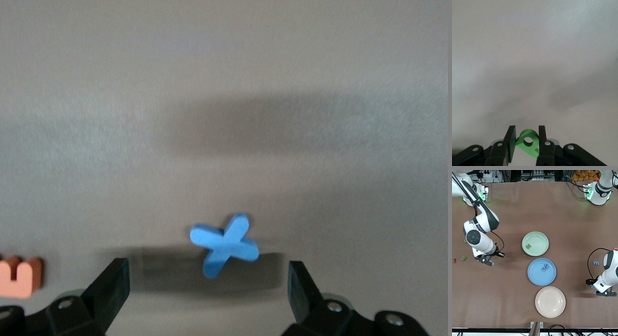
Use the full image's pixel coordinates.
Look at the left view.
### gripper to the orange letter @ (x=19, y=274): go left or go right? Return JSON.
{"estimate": "left"}

